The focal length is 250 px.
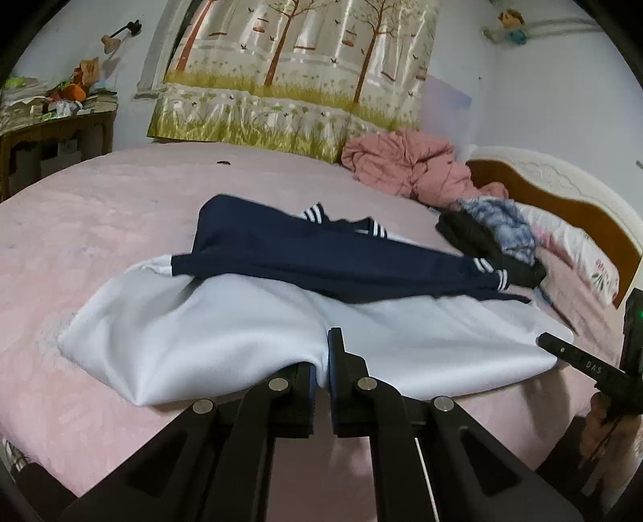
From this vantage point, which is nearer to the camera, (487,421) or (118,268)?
(487,421)

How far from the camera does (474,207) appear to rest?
58.5cm

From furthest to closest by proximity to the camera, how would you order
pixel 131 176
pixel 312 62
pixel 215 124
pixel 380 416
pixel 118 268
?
pixel 215 124
pixel 312 62
pixel 131 176
pixel 118 268
pixel 380 416

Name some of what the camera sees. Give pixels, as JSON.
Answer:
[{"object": "pink bed", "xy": [101, 217]}]

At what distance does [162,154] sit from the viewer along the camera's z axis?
757 mm

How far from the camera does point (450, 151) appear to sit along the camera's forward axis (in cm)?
101.2

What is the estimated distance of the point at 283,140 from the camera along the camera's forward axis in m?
1.24

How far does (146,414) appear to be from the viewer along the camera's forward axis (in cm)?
11.3

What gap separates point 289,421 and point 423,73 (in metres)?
1.75

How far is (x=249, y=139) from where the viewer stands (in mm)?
1216

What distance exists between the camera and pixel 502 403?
0.19 metres

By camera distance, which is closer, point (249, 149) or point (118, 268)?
point (118, 268)

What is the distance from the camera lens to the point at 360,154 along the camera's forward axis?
1.18 m

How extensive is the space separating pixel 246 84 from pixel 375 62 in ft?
2.45

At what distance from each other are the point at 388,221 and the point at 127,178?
27.98 inches

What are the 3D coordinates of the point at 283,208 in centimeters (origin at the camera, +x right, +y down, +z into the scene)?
(-8.0, -13.1, 50.4)

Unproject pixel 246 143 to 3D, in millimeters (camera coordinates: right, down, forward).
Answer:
(-428, -719, 1226)

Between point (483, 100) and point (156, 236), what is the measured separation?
2.02 meters
